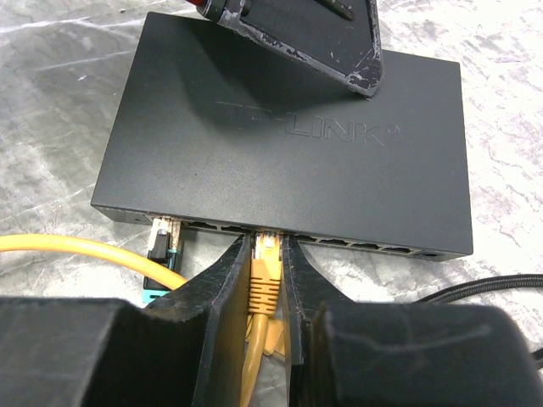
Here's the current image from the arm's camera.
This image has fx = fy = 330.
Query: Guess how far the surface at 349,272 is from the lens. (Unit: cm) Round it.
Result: Approx. 16 cm
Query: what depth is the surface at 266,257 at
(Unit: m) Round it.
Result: Approx. 0.14 m
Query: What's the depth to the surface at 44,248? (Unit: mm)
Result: Approx. 127 mm
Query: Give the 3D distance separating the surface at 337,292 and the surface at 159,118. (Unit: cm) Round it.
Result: Approx. 10 cm
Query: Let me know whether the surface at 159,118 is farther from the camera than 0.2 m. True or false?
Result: False
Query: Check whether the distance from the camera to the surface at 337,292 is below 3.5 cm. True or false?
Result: False
